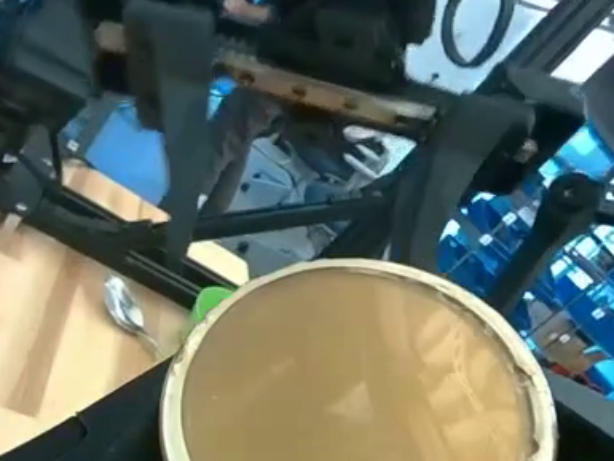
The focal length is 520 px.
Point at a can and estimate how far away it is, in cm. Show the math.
Position in the image: (356, 412)
Endpoints: (160, 412), (555, 412)
Size in pixels = 555 - 160 = 395 px
Actual size: about 5.8 cm
Depth = focal length * actual size / size in pixels = 520 * 5.8 / 395 = 7.6 cm
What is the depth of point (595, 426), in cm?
7.1
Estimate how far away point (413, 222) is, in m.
0.175
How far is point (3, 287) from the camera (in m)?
0.431
